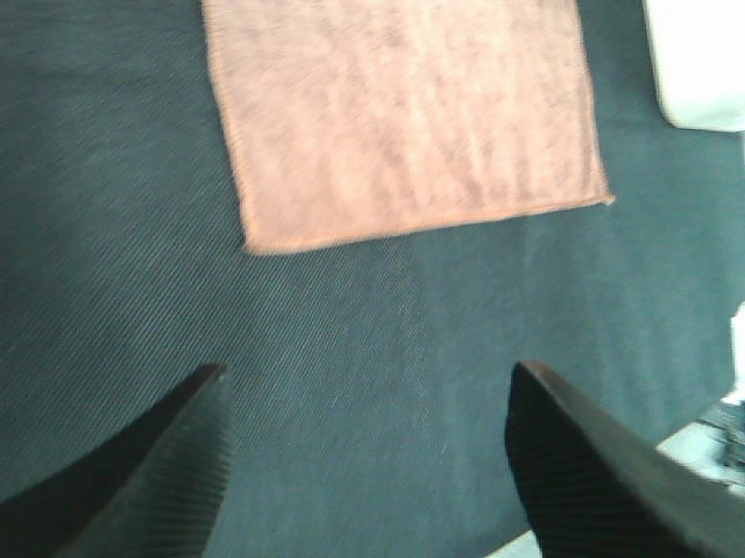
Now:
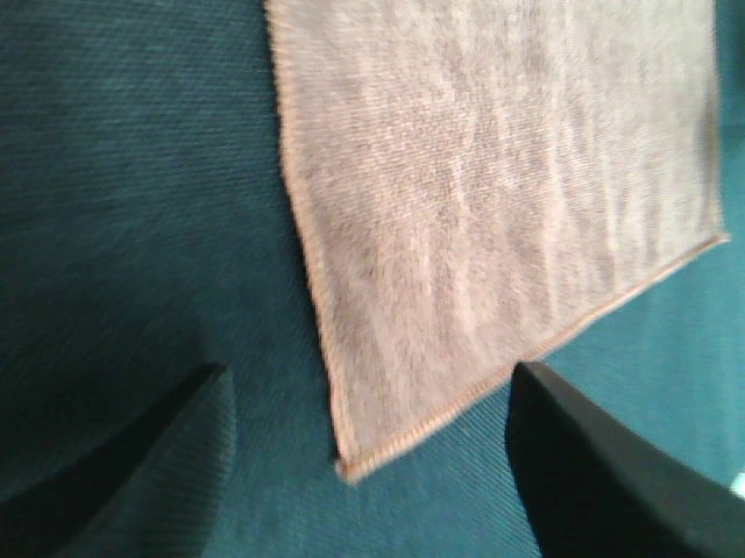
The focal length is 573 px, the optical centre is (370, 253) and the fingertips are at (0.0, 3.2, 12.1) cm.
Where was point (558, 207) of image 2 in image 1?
[421, 137]
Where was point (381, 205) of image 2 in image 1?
[275, 102]
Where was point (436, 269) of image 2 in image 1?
[318, 150]
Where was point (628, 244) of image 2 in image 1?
[497, 179]
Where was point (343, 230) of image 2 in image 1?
[249, 111]
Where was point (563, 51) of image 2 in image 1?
[422, 38]
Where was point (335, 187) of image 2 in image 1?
[244, 85]
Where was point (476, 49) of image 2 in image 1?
[344, 26]
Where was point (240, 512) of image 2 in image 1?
[183, 253]
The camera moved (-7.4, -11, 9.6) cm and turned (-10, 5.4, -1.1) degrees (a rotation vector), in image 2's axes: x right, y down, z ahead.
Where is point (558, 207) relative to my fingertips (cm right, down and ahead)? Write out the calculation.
Match in image 1: (421, 137)
Lens distortion: small
With the camera's turn undone = (421, 137) rotated by (10, -5.4, 1.1) degrees = (371, 29)
Parallax in x = 371 - 558 = -187 px
Pixels from centre = 371 - 370 = 1 px
Depth = (focal length * move right - pixels from centre * move ahead) / parallax = (573 * (-7.4) - 1 * 9.6) / (-187) = (-4240.2 - 9.6) / (-187) = -4249.8 / (-187) = 22.7 cm
Right of the camera = (x - centre x) * depth / focal length = (558 - 370) * 22.7 / 573 = 7.4 cm
Down from the camera = (y - centre y) * depth / focal length = (207 - 253) * 22.7 / 573 = -1.8 cm
Offset = (right, down, depth) - fingertips = (7.4, -1.8, 22.7) - (0.0, 3.2, 12.1) = (7.4, -5.0, 10.6) cm
If I closed now, would that point be between the fingertips? no
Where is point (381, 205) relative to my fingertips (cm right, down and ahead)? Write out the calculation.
Match in image 1: (275, 102)
Lens distortion: small
With the camera's turn undone = (275, 102) rotated by (10, -5.4, 1.1) degrees = (214, -19)
Parallax in y = -19 - 205 = -224 px
Pixels from centre = -19 - 253 = -272 px
Depth = (focal length * move down - pixels from centre * move ahead) / parallax = (573 * (-11) - (-272) * 9.6) / (-224) = (-6303 - (-2611.2)) / (-224) = -3691.8 / (-224) = 16.5 cm
Right of the camera = (x - centre x) * depth / focal length = (381 - 370) * 16.5 / 573 = 0.3 cm
Down from the camera = (y - centre y) * depth / focal length = (205 - 253) * 16.5 / 573 = -1.4 cm
Offset = (right, down, depth) - fingertips = (0.3, -1.4, 16.5) - (0.0, 3.2, 12.1) = (0.3, -4.6, 4.4) cm
If I closed now, would that point be between the fingertips? no
